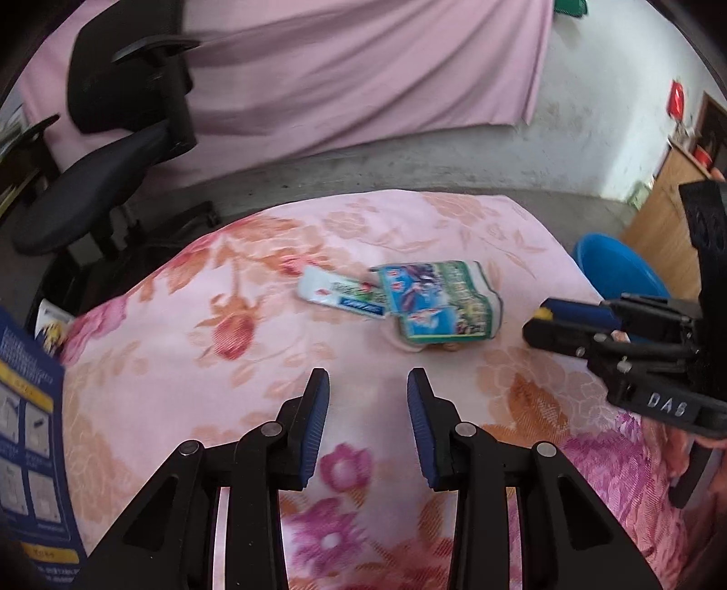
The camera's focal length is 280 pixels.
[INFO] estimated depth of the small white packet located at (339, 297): 159 millimetres
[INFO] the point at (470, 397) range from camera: 122 millimetres
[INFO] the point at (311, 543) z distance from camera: 72 millimetres
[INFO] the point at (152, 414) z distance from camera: 95 millimetres
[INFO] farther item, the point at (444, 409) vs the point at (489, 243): the point at (489, 243)
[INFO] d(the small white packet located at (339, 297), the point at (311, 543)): 126 millimetres
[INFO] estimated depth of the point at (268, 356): 130 millimetres
